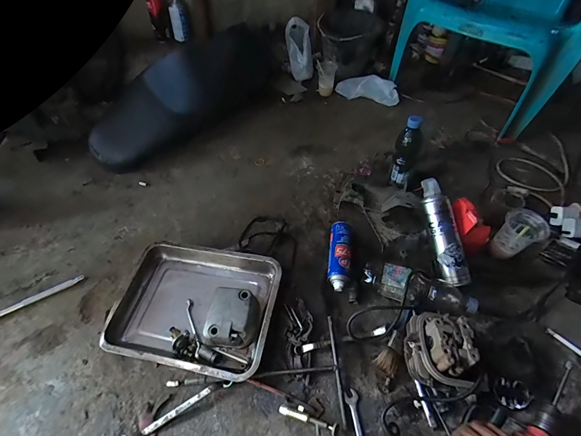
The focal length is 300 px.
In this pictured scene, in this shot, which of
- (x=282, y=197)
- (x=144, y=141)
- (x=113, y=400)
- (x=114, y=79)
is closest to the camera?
(x=113, y=400)

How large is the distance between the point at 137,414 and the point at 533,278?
89.2 cm

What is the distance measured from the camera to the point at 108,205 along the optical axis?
914 millimetres

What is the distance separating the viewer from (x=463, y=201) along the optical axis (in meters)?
0.663

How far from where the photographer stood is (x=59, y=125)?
1005 mm

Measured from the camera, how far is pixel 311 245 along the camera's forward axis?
772mm

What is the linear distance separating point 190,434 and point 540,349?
0.693 metres

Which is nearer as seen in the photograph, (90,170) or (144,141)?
(90,170)

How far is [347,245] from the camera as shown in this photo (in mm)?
718

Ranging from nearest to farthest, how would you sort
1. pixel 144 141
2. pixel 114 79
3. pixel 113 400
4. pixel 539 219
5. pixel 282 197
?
pixel 113 400
pixel 539 219
pixel 282 197
pixel 144 141
pixel 114 79

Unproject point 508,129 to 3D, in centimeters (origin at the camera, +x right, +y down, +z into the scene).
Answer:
(77.0, -31.3, 106.1)

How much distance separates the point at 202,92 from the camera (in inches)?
45.06

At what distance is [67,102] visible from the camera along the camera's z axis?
3.251ft

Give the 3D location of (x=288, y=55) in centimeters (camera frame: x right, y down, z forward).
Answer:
(-0.8, -70.4, 130.7)

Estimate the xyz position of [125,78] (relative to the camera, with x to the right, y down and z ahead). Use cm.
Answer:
(-68.9, -58.4, 125.8)

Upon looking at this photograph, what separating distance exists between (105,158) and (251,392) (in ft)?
2.867

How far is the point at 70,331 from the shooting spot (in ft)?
2.204

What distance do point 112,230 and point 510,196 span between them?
109.3 centimetres

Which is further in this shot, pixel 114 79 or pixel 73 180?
pixel 114 79

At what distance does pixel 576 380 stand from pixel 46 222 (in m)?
1.317

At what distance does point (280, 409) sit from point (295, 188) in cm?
57.3

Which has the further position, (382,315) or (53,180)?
(53,180)

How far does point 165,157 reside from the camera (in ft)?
3.620
